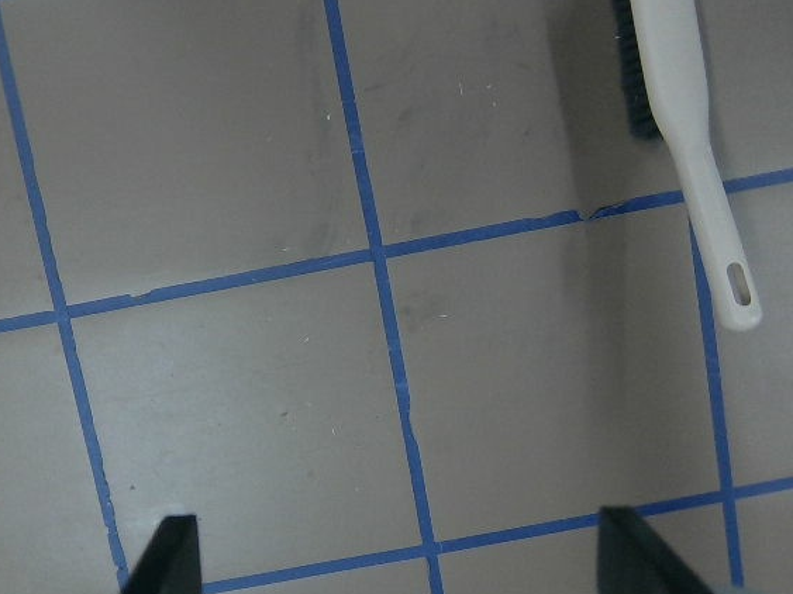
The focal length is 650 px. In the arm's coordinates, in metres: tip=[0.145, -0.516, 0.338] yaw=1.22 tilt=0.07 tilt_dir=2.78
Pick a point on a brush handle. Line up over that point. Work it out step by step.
Brush handle: at (734, 299)
Going straight down, the gripper lands at: (365, 350)
Gap right in the image ≈ 0.230 m
Gap up in the image ≈ 0.037 m
Image right, in the arm's axes = (cos(yaw), sin(yaw)) = (cos(1.22), sin(1.22)) = (0.344, 0.939)
Image up, in the arm's axes = (-sin(yaw), cos(yaw)) = (-0.939, 0.344)
Move = gap right * image right + gap up * image up = 0.230 * (0.344, 0.939) + 0.037 * (-0.939, 0.344) = (0.044, 0.229) m
Goal = tip + move = (0.145, -0.516) + (0.044, 0.229) = (0.189, -0.287) m
Length of the move = sqrt(0.044^2 + 0.229^2) = 0.233 m
Lined up before the move (within 0.02 m)? 0.233 >= 0.02, so no
